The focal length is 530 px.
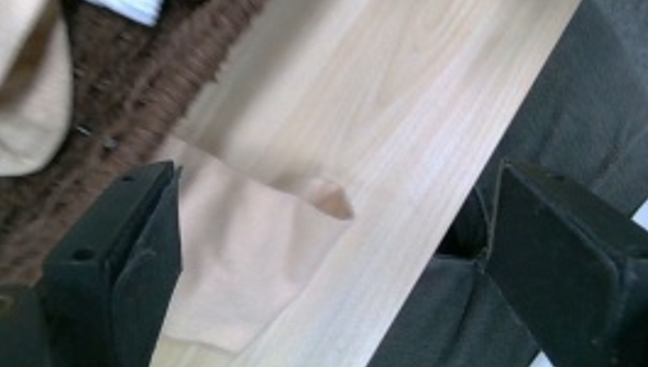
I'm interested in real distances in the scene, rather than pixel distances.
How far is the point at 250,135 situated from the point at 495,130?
142 mm

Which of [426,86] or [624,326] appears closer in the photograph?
[624,326]

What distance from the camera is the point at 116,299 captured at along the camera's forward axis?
7.0cm

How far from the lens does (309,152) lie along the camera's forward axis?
26.6 centimetres

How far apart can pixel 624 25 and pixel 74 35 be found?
1377 millimetres

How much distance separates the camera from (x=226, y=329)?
25.2 centimetres

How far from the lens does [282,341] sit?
0.861 feet

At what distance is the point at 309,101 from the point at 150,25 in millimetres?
84

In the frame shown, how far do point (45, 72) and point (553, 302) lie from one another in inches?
7.99

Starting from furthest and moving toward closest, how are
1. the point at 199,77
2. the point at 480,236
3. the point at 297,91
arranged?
the point at 480,236
the point at 297,91
the point at 199,77

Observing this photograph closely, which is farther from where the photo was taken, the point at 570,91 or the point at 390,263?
the point at 570,91

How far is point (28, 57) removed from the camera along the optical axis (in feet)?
0.668

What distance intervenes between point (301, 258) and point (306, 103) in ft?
0.251

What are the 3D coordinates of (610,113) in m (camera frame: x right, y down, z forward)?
(0.218, -0.054, 0.419)

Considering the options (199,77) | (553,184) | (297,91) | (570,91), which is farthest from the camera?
(570,91)

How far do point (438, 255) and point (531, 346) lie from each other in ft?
0.313

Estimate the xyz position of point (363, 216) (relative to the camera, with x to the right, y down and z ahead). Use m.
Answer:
(0.020, 0.017, 0.277)

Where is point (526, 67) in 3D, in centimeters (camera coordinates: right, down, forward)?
(11.8, -6.8, 31.5)

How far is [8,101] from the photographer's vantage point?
202 mm

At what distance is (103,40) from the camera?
0.727 feet

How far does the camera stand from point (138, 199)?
0.085 m

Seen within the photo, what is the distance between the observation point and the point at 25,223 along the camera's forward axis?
0.212 meters

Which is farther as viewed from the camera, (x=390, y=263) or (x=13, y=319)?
(x=390, y=263)
